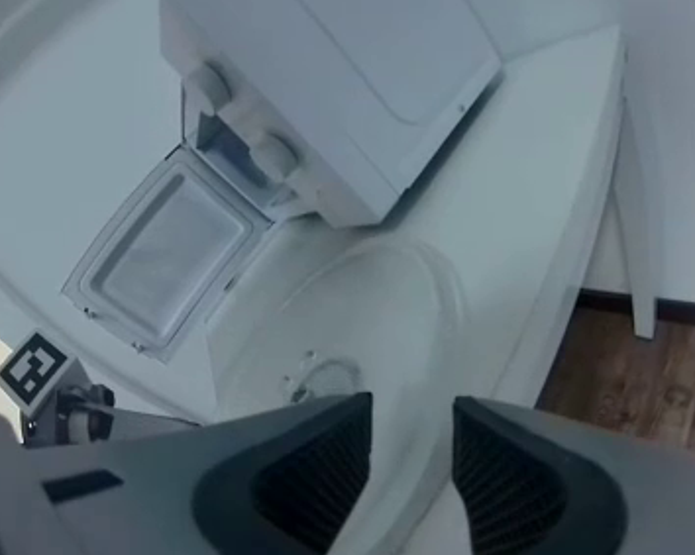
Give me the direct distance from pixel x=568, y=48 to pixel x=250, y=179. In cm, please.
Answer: 58.1 cm.
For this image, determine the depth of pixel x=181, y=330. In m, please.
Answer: 0.563 m.
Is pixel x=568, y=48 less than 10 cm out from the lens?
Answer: No.
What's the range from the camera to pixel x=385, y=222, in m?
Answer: 0.280 m.
